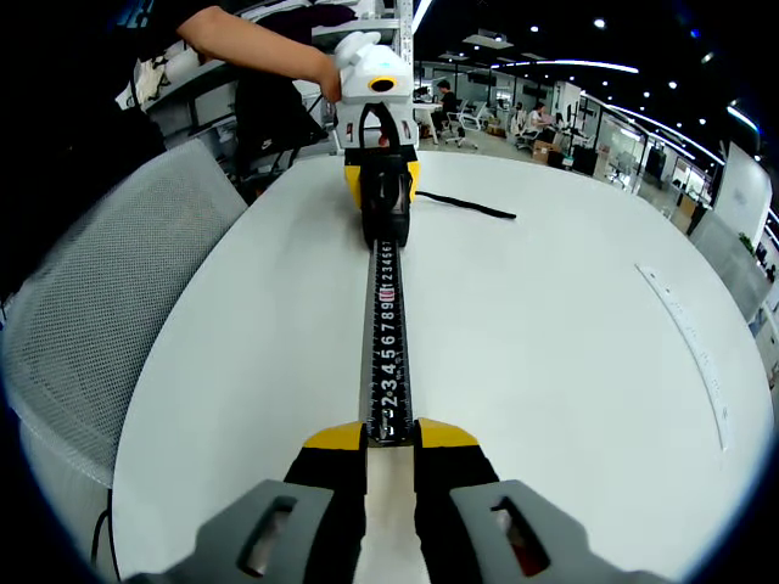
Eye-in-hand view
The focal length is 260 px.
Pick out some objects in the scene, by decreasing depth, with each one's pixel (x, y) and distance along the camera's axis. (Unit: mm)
- white office chair: [449, 132]; 3859 mm
- white office chair: [480, 116]; 3770 mm
- white office chair: [463, 123]; 3605 mm
- cardboard box: [541, 151]; 3456 mm

